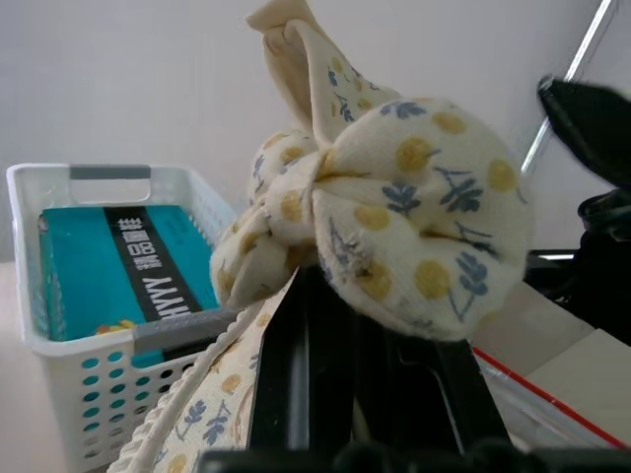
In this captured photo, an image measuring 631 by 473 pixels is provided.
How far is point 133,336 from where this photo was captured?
0.226 m

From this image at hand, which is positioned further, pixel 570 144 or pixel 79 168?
pixel 79 168

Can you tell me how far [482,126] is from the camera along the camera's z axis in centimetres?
6.2

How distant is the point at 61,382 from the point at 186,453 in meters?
0.166

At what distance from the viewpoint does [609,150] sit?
0.123 metres

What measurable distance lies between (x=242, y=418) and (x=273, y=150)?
59mm

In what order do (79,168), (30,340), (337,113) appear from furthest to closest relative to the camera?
1. (79,168)
2. (30,340)
3. (337,113)

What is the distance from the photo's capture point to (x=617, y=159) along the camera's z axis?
123 millimetres

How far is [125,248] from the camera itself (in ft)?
1.151

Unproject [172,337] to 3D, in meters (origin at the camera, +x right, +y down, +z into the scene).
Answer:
(-0.089, 0.062, 0.240)

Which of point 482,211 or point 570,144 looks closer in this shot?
point 482,211

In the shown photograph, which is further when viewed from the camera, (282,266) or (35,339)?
(35,339)

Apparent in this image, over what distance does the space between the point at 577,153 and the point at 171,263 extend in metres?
0.313

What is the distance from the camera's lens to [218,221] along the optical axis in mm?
401

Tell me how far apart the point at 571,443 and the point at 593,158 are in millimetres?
145

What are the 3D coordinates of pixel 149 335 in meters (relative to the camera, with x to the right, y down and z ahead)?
(-0.099, 0.059, 0.230)

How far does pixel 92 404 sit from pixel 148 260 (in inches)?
5.38

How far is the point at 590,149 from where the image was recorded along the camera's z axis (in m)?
0.124

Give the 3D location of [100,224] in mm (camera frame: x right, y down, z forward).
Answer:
(-208, -13, 373)

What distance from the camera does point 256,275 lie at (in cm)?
6.5

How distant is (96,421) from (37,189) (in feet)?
0.763

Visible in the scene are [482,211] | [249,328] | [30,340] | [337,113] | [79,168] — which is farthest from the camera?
[79,168]

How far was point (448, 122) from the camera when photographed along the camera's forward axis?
0.061 meters
